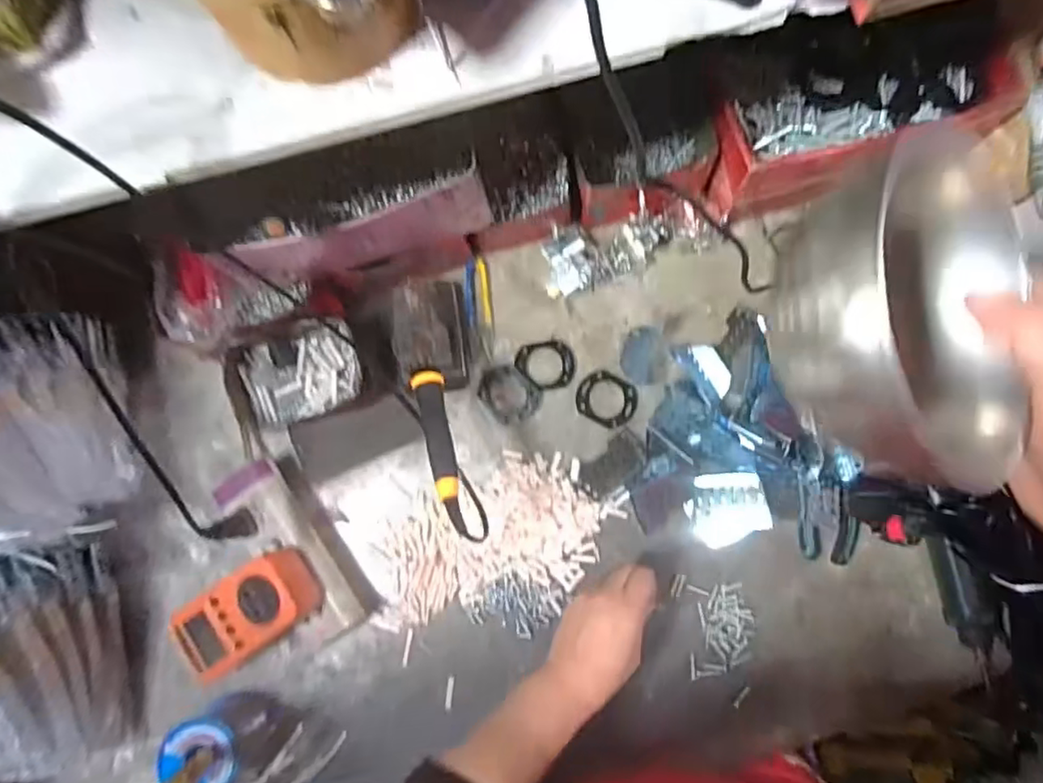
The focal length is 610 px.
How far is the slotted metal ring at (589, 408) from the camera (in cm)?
60.2
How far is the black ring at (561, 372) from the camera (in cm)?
60.5
